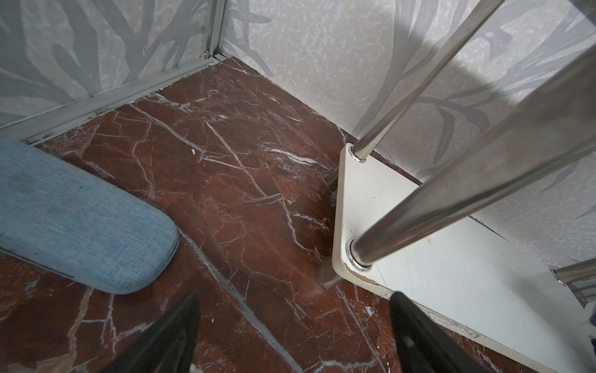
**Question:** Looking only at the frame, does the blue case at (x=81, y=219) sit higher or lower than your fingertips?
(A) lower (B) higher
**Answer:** (B) higher

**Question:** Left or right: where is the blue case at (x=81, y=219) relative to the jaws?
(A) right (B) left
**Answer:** (B) left

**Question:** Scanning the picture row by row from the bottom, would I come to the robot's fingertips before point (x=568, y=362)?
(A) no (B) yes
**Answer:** (A) no

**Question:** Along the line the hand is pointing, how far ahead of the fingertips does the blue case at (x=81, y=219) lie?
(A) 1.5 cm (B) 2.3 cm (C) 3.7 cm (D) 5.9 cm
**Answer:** (D) 5.9 cm

